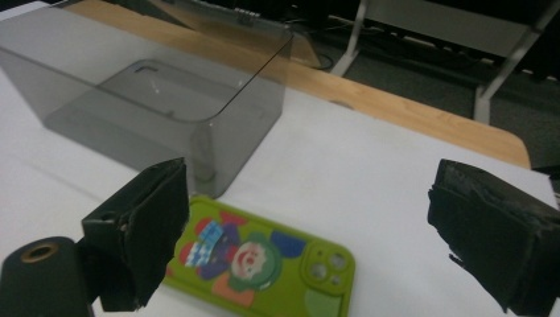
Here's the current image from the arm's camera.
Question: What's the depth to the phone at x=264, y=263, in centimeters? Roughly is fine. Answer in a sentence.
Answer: The distance between the lens and the phone at x=264, y=263 is 22 centimeters.

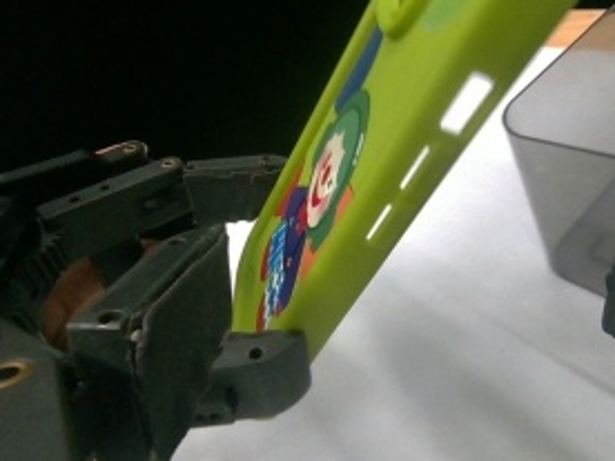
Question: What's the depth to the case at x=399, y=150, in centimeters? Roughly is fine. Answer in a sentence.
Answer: The distance between the lens and the case at x=399, y=150 is 8 centimeters.

